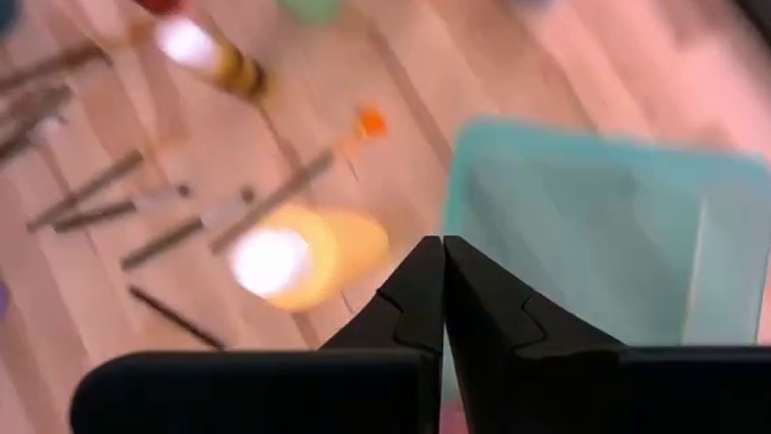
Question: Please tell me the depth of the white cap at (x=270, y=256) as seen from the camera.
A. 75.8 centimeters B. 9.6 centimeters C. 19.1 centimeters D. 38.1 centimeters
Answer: C

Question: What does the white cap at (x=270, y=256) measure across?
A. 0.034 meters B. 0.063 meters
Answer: A

